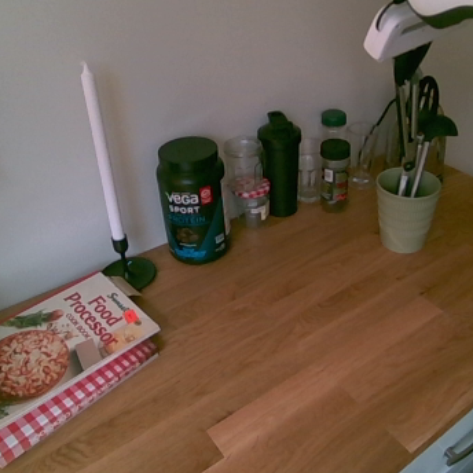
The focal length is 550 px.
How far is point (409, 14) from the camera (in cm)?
72.5
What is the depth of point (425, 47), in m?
0.833
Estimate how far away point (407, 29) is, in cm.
75.4
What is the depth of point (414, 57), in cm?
83.7
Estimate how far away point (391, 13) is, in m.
0.720
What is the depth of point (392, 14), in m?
0.723
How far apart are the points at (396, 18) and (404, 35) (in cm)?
4.2
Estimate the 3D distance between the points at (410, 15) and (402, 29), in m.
0.021
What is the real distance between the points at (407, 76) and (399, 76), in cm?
1.3
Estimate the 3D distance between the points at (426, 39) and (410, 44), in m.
0.034
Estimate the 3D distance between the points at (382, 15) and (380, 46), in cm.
4.5
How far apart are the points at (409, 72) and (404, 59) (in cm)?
3.1
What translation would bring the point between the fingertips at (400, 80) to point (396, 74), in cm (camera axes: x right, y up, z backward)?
-0.9, 0.7, 1.1
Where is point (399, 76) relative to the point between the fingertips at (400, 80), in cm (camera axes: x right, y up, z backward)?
-0.6, 0.3, 1.6
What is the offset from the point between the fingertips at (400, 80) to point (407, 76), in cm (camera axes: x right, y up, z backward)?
0.6, 0.2, 2.2
